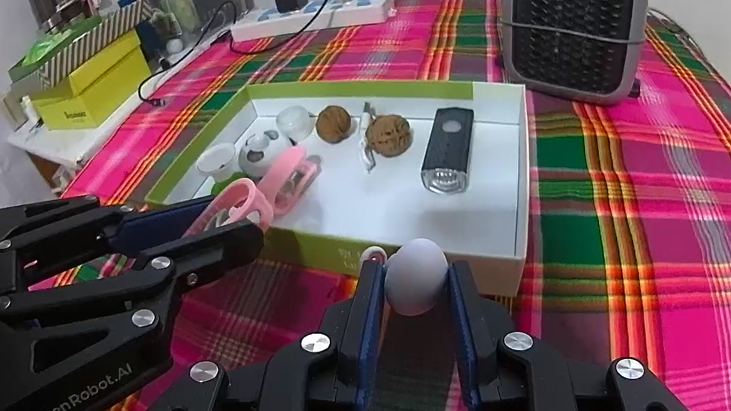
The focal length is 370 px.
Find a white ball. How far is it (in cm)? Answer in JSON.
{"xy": [415, 281], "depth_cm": 10.8}
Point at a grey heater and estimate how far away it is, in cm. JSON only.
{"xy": [575, 0], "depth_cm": 22.7}
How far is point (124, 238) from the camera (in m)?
0.113
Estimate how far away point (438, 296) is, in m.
0.112
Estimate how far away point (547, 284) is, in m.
0.176
